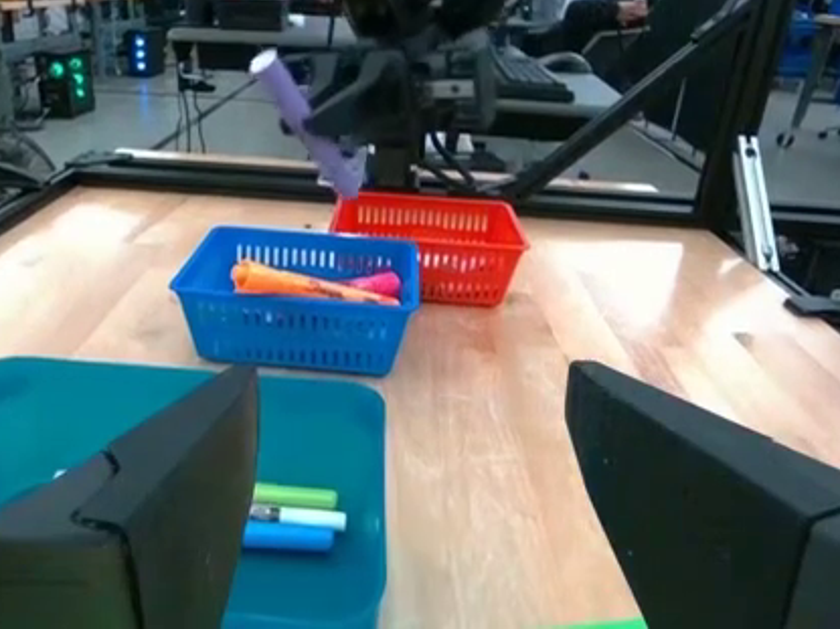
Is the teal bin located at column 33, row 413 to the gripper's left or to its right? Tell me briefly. I'd say left.
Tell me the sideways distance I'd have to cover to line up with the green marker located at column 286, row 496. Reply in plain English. Roughly 38 millimetres to the left for the green marker located at column 286, row 496.
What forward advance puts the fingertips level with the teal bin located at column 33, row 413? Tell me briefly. 165 millimetres or so.
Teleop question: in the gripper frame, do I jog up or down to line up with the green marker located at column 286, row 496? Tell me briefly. Go down.
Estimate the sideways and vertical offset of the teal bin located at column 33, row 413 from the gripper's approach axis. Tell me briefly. It's 157 millimetres to the left and 110 millimetres down.
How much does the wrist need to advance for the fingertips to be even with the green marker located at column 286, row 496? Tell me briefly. 141 millimetres or so.
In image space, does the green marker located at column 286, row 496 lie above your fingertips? No.
